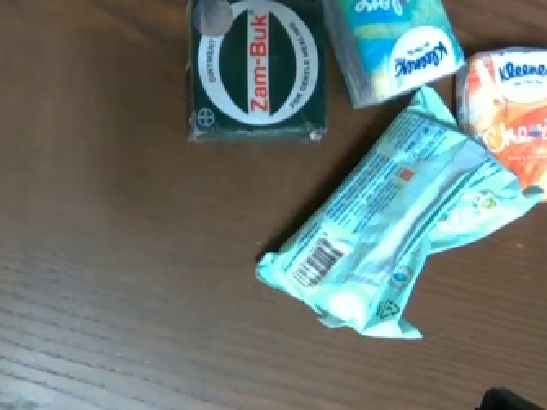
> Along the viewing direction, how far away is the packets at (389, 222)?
Somewhere near 24.8 cm.
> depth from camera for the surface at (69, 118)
Close to 24.4 cm.
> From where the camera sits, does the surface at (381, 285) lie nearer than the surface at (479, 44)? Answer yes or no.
yes
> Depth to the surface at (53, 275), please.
Roughly 24.1 cm.
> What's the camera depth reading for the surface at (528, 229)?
Somewhere near 30.4 cm.
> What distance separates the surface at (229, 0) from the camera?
The surface at (229, 0) sits about 23.9 cm away.
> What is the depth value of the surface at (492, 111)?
Estimated at 27.3 cm.
